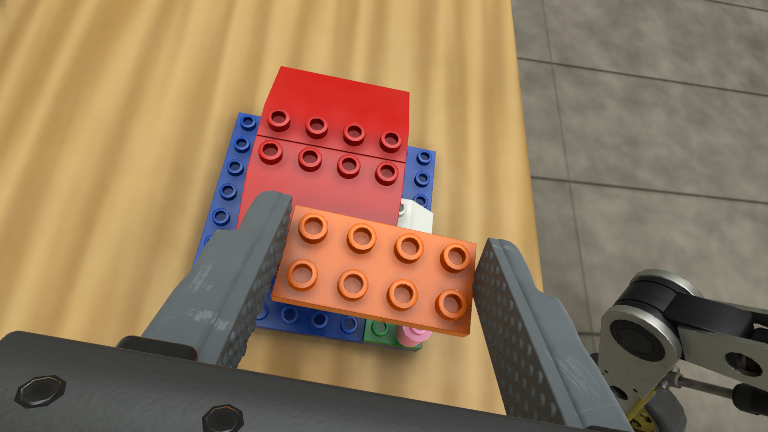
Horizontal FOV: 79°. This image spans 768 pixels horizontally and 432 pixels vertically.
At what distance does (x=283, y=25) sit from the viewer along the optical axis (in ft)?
1.084

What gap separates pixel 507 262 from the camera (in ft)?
0.452

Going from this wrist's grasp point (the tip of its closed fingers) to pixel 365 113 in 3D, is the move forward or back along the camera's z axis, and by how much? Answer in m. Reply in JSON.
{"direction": "forward", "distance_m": 0.056}

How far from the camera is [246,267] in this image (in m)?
0.106

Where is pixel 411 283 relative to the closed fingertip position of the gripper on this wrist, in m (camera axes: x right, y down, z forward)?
(0.008, 0.013, -0.006)

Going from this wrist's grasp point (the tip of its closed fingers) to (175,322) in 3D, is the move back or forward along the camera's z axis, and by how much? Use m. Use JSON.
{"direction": "back", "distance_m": 0.068}

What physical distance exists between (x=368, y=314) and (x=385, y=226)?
1.20 inches

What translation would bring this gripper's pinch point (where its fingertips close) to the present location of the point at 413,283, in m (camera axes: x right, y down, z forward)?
(0.009, 0.013, -0.002)

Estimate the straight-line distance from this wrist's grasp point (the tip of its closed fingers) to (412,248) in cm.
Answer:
1.0

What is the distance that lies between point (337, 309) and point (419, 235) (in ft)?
0.123

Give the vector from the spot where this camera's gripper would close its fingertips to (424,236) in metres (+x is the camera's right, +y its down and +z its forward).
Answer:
(0.013, -0.002, 0.006)

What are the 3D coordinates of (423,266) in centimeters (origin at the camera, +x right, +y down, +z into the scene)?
(1.3, 1.7, 15.4)

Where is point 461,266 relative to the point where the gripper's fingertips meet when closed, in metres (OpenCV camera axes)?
(0.025, 0.008, -0.001)

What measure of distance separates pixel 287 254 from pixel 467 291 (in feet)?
0.196

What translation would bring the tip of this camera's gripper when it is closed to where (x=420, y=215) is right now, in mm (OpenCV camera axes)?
(21, -9, 115)

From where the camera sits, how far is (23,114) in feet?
0.890

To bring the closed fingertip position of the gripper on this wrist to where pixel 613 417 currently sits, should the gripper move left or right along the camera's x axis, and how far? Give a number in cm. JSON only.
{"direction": "right", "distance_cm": 4.4}

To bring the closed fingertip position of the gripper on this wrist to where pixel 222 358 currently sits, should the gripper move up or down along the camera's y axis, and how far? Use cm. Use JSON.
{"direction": "down", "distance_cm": 1.7}

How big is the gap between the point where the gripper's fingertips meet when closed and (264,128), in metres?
0.079

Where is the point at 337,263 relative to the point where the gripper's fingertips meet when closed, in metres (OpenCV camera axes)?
(-0.015, 0.007, -0.003)
